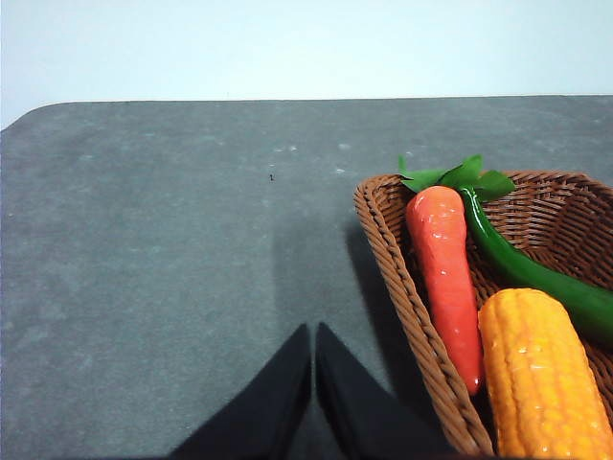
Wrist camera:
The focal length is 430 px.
- Could you estimate how far point (385,443) is from the camera, in inches?
- About 2.8 in.
- What's the camera's distance to the orange-red carrot toy at pixel (446,269), in inches?
- About 10.8 in.
- Depth to the yellow corn cob at pixel (541,374), please. (in inches)
- About 7.5 in.
- Please tell me the depth of the green pepper at pixel (537,273) as seen from the camera. (in inches)
- About 11.3 in.
- How far does the camera sit from point (183,392), in inches?
- About 9.7 in.
- How far apart, point to point, are the orange-red carrot toy at pixel (446,269) and the green pepper at pixel (537,273), in inches?
- About 2.6 in.
- i need the depth for the basket at pixel (402,287)
(in inches)
- About 8.9 in.
